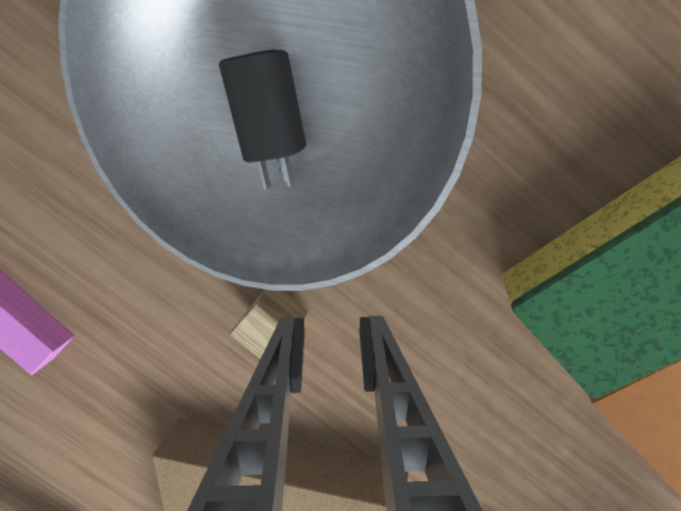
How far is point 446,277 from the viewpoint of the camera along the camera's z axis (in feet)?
0.802

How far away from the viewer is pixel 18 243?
0.300m

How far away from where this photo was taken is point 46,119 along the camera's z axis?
0.257 m

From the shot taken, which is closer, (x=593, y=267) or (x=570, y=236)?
(x=593, y=267)

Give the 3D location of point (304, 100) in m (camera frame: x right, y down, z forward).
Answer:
(-0.018, -0.078, 0.217)

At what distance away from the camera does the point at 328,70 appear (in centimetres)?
21.0

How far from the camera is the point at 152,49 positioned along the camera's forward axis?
21.0 centimetres

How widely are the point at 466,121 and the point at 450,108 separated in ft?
0.063

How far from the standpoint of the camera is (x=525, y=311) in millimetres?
202

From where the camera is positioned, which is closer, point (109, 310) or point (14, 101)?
point (14, 101)

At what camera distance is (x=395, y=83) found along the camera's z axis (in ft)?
0.664

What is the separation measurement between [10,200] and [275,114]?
214 mm

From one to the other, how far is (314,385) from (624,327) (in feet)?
0.614

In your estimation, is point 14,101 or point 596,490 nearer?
point 14,101

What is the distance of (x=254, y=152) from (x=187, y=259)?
0.063m

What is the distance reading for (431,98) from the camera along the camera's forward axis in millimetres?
191

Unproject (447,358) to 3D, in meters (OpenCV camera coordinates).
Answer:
(0.066, 0.063, 0.266)
